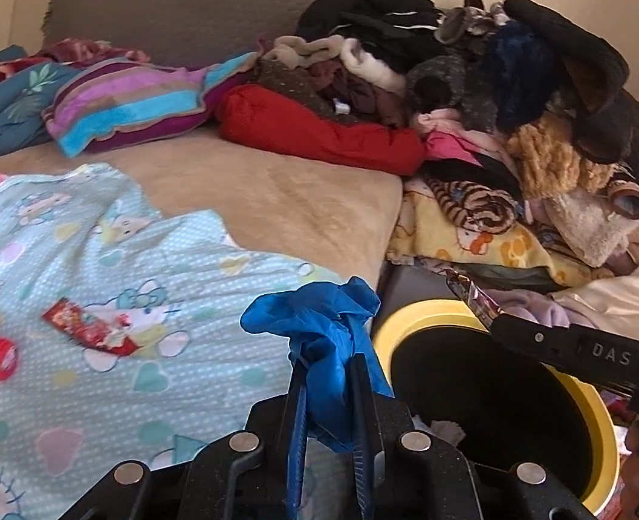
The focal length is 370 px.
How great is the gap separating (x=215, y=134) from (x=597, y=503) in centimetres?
98.6

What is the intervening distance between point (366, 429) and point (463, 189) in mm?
860

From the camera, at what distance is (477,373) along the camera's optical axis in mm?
403

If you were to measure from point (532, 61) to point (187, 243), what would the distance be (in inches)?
35.01

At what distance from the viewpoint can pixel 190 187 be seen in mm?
564

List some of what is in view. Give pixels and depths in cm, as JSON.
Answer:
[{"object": "red wrapper", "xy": [89, 328], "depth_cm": 25.6}, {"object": "crumpled blue glove", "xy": [319, 322], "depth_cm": 11.0}, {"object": "pale blue cartoon blanket", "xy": [23, 413], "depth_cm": 18.0}]

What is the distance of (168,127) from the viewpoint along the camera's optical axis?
2.431 feet

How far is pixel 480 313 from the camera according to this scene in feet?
0.770

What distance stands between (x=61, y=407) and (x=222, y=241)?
0.265 metres

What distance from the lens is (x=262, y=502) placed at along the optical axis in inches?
2.30

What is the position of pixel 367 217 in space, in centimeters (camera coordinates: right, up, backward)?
(8.4, 7.4, -64.4)

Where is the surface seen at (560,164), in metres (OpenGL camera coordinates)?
(0.555, 0.229, -0.713)

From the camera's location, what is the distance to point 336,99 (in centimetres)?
93.3

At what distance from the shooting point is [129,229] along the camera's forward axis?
39.5 cm

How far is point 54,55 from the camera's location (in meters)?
0.917

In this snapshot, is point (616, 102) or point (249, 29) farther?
point (249, 29)

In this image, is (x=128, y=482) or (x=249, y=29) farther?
(x=249, y=29)

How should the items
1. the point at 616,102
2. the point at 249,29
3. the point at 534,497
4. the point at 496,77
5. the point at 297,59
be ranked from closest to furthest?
the point at 534,497
the point at 616,102
the point at 496,77
the point at 297,59
the point at 249,29
